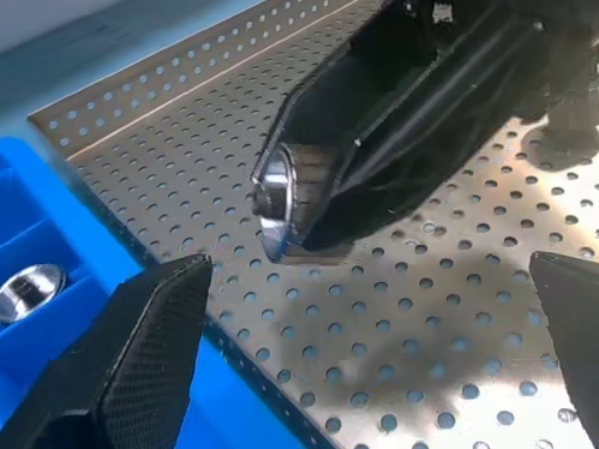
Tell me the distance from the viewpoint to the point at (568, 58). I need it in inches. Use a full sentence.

The distance from the camera to the point at (568, 58) is 4.8 inches.

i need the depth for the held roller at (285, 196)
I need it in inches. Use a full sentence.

From the viewpoint of this photo, the held roller at (285, 196) is 4.8 inches away.

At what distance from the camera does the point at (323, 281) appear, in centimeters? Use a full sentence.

Along the camera's viewing axis, the point at (323, 281) is 23.4 centimeters out.

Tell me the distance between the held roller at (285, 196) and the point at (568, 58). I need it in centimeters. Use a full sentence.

The held roller at (285, 196) and the point at (568, 58) are 8.3 centimeters apart.

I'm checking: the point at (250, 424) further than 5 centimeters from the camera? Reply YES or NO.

YES

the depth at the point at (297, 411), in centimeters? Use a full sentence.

Relative to the camera, the point at (297, 411) sits at a depth of 18.3 centimeters.

